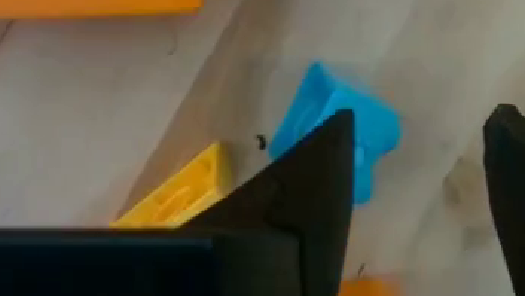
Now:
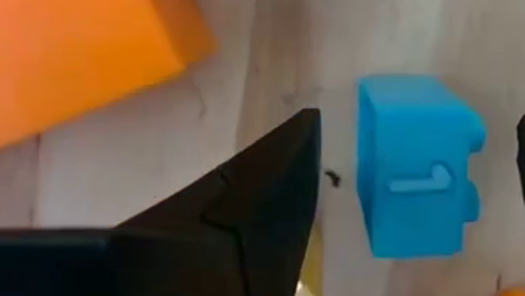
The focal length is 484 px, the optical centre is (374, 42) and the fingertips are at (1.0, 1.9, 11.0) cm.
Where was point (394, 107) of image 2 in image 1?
[345, 98]
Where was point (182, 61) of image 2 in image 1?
[200, 3]
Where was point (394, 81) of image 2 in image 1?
[344, 76]
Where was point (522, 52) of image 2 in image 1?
[444, 82]
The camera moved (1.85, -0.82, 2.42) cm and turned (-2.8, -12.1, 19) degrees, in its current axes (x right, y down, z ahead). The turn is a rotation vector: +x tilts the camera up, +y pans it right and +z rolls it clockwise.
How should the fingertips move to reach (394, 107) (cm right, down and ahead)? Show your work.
In image 1: (345, 98)
Lens distortion: small
With the camera's turn undone = (345, 98) rotated by (2.8, 12.1, -19) degrees = (462, 65)
Shift in x = 462 − 394 = 68 px
Pixels from centre = 462 − 374 = 88 px
Depth = (focal length × move right − pixels from centre × move ahead) / shift = (484 × 1.85 − 88 × 2.42) / 68 = (895.4 − 212.96) / 68 = 682.44 / 68 = 10.0 cm
Right of the camera = (x − centre x) × depth / focal length = (394 − 374) × 10.0 / 484 = 0.4 cm
Down from the camera = (y − centre y) × depth / focal length = (107 − 42) × 10.0 / 484 = 1.3 cm
From the fingertips = (right, down, depth) − fingertips = (0.4, 1.3, 10.0) − (1.0, 1.9, 11.0) = (-0.6, -0.6, -1.0) cm
If I closed now, would that point be between the fingertips? yes
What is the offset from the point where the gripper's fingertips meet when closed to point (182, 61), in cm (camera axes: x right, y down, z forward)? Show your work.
In image 1: (200, 3)
Lens distortion: small
With the camera's turn undone = (200, 3) rotated by (2.8, 12.1, -19) degrees = (300, 22)
Shift in x = 300 − 182 = 118 px
Pixels from centre = 300 − 374 = -74 px
Depth = (focal length × move right − pixels from centre × move ahead) / shift = (484 × 1.85 − (-74) × 2.42) / 118 = (895.4 − (-179.08)) / 118 = 1074.48 / 118 = 9.1 cm
Right of the camera = (x − centre x) × depth / focal length = (182 − 374) × 9.1 / 484 = -3.6 cm
Down from the camera = (y − centre y) × depth / focal length = (61 − 42) × 9.1 / 484 = 0.4 cm
From the fingertips = (right, down, depth) − fingertips = (-3.6, 0.4, 9.1) − (1.0, 1.9, 11.0) = (-4.6, -1.5, -1.9) cm
If I closed now, would that point be between the fingertips? no
